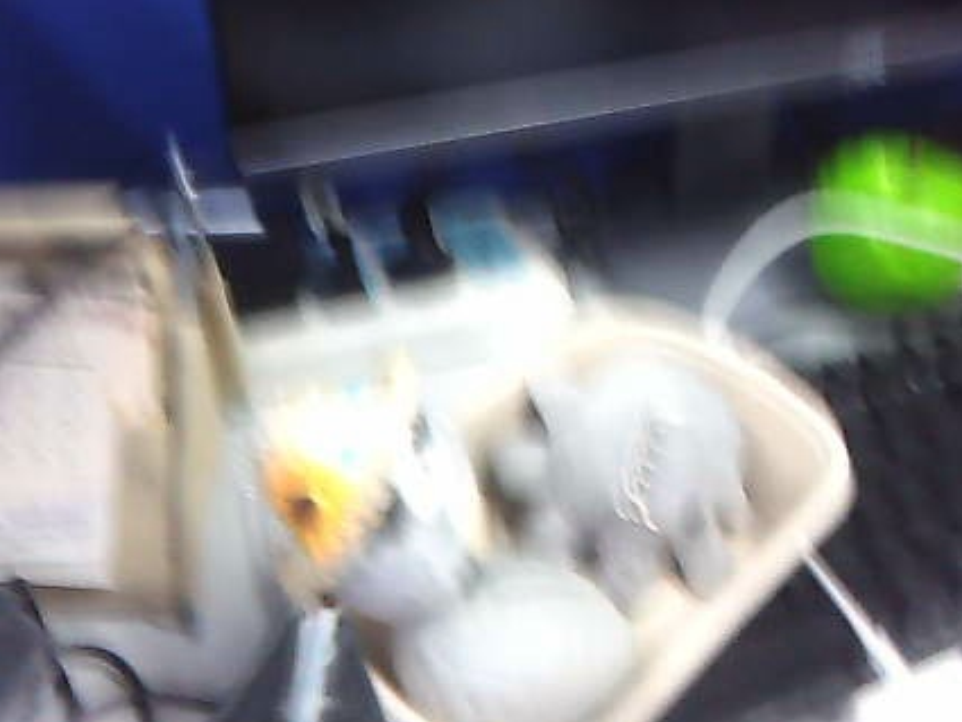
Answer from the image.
- the fluffy octopus at (634, 460) left-right relation to gripper: right
- the fluffy octopus at (634, 460) depth: 333 millimetres
